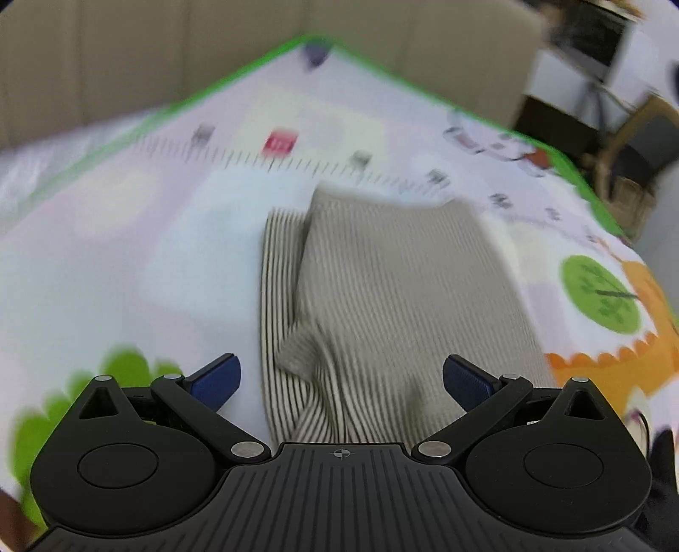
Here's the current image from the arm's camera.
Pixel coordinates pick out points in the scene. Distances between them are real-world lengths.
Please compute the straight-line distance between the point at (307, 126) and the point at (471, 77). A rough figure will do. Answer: Looks like 384 mm.
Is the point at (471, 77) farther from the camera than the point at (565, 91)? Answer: no
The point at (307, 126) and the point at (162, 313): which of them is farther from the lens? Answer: It would be the point at (307, 126).
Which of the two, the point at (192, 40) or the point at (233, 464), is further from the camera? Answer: The point at (192, 40).
